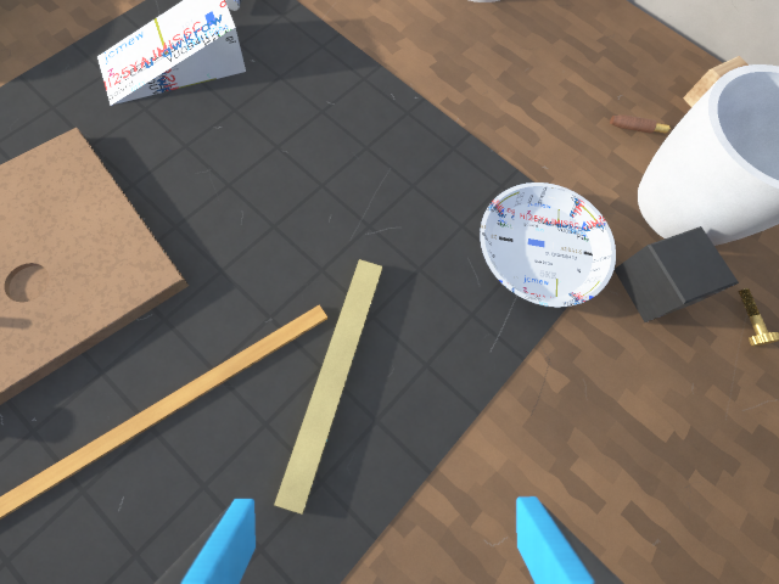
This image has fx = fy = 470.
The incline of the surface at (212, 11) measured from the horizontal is 21 deg.
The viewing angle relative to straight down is 21 deg.
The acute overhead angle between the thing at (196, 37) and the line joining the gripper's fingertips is 21 deg.
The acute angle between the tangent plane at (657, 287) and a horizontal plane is 90 deg.
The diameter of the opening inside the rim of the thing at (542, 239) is 3.1 in.
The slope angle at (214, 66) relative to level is 90 deg.
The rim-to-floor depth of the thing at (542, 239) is 0.4 in.
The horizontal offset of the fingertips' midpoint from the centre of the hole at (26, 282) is 8.6 in.
